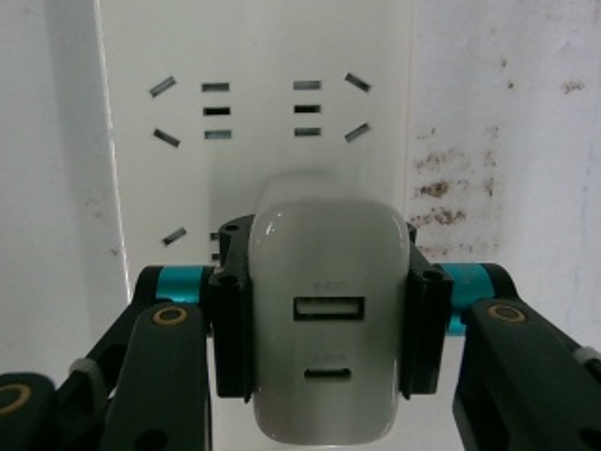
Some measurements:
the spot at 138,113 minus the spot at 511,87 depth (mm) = -42
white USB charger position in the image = 327,245
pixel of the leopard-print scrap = Not visible
